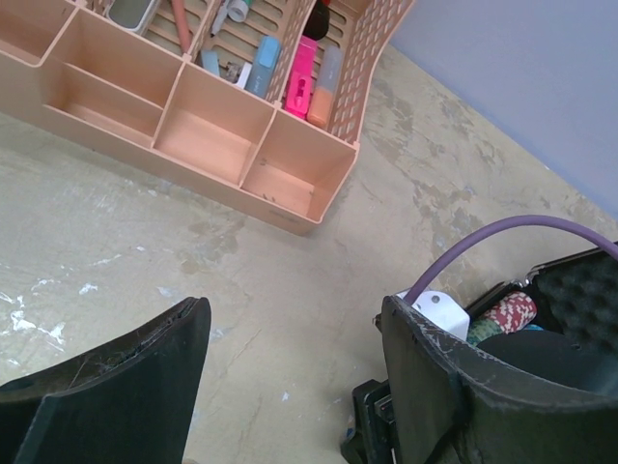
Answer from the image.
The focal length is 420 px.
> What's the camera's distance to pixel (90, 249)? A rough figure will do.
13 in
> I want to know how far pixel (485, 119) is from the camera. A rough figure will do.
24 in
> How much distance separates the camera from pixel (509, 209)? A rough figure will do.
23 in
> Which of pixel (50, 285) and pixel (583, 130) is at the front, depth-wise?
pixel (50, 285)
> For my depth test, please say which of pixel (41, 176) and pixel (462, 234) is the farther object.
pixel (462, 234)
